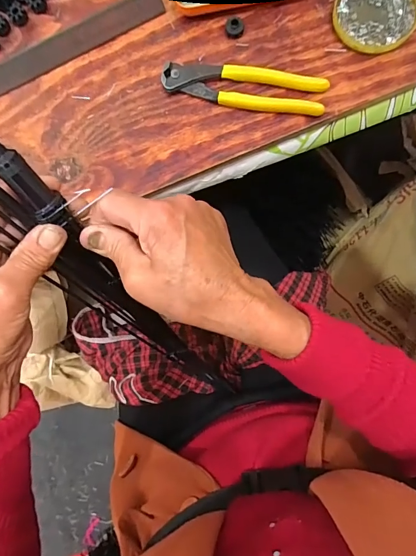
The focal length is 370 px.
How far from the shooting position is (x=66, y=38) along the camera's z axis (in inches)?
15.71

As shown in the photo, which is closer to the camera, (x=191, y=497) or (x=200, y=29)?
(x=191, y=497)

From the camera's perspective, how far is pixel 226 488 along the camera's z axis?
1.087ft

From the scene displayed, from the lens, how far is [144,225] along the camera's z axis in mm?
233

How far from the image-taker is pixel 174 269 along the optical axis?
0.750ft

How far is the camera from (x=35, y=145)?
394 mm

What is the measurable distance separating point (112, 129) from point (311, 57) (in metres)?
0.223

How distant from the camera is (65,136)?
15.40 inches

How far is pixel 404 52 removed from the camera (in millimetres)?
375

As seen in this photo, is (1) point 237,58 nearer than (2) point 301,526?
No

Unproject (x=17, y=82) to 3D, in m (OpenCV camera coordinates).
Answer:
(-0.208, -0.214, 0.400)

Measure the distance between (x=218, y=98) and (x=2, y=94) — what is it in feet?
0.784

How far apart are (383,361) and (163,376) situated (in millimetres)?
306

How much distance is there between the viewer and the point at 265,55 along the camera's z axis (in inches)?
15.11

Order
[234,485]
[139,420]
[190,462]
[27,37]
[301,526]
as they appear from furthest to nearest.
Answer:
[139,420] → [27,37] → [190,462] → [234,485] → [301,526]

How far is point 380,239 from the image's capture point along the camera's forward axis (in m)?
0.893

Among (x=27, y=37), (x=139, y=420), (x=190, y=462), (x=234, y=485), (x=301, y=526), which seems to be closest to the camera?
(x=301, y=526)

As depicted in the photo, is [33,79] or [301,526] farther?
[33,79]

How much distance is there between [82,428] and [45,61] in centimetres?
102.8

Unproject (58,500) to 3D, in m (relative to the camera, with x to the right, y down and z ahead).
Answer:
(-0.443, 0.661, 1.088)

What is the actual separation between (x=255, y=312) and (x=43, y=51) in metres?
0.379

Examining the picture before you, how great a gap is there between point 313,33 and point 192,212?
11.01 inches

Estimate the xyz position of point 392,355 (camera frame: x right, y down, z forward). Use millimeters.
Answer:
(130, 54, 257)
